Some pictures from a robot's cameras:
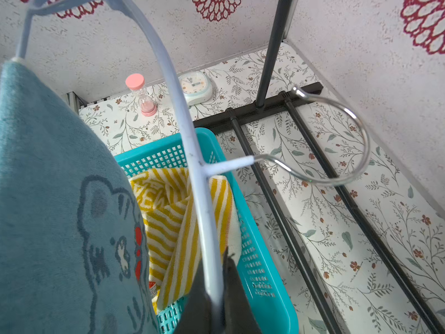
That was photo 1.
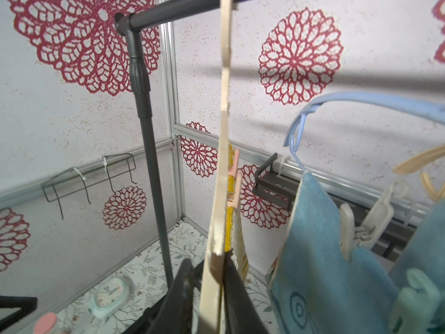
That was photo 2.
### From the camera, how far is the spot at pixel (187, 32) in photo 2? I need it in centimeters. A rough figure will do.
56

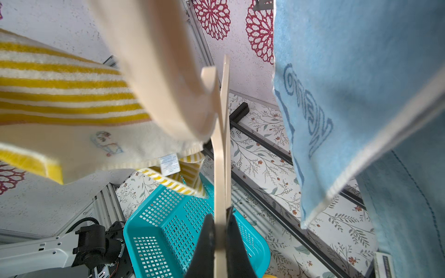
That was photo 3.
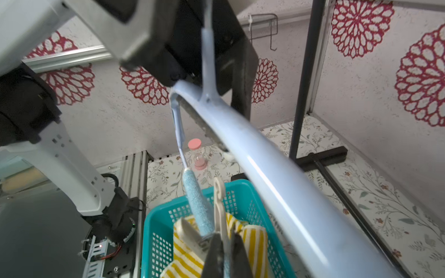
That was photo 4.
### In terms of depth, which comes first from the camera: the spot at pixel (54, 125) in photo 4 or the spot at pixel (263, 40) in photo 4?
spot at pixel (54, 125) in photo 4

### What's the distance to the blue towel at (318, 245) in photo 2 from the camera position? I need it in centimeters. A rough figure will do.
24

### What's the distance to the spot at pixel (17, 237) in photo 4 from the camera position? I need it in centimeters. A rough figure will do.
56

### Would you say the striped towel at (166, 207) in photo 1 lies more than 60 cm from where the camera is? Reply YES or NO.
NO.

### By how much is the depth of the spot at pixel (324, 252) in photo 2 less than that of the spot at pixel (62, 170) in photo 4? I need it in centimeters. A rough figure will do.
10

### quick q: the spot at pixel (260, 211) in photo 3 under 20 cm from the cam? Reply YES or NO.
NO.

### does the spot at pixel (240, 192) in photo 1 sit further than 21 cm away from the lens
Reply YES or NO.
YES.

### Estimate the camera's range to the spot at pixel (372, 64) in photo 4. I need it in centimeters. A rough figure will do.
53

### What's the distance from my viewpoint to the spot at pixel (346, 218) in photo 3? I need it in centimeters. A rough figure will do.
39

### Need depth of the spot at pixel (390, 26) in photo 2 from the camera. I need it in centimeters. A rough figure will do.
31

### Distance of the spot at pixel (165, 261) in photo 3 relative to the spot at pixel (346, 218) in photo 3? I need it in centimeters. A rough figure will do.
50

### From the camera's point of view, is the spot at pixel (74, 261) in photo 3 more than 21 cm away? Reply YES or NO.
YES.

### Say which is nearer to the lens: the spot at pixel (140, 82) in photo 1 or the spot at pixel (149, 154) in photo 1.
spot at pixel (149, 154) in photo 1

